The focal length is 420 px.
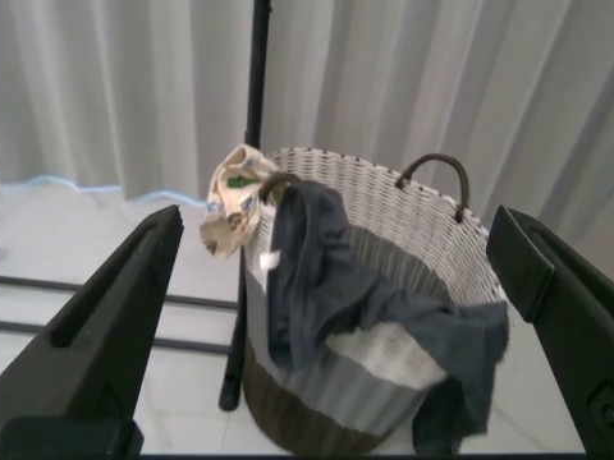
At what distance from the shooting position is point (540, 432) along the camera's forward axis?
0.87 meters

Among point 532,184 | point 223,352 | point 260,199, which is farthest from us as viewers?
point 532,184

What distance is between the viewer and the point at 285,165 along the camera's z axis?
0.83 metres

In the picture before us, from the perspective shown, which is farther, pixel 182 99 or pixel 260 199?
pixel 182 99

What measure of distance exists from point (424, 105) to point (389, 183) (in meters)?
0.60

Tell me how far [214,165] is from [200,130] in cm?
12.6

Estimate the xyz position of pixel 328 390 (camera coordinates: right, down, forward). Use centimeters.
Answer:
(3.2, 24.1, 61.5)

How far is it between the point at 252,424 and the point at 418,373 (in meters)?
0.41

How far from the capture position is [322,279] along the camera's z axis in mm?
485

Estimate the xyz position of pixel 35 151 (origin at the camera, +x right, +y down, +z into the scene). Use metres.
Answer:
(-0.927, -0.269, 1.385)

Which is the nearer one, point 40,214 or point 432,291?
point 432,291

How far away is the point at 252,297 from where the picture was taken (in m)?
0.69

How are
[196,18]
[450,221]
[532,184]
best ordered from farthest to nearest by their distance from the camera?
[532,184], [196,18], [450,221]

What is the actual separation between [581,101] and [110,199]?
1.53m

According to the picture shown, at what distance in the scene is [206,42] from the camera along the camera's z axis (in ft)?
3.85

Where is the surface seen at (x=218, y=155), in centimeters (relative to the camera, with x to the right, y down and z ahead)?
(-29.5, -24.9, 136.7)

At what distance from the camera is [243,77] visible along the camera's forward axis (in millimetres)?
1219

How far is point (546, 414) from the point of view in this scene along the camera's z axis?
2.965ft

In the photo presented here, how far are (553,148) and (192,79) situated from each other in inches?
45.57

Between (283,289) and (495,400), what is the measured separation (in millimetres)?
686

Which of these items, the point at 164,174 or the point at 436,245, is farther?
the point at 164,174

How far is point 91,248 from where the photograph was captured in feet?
3.81

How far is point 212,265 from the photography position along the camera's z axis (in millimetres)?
1177
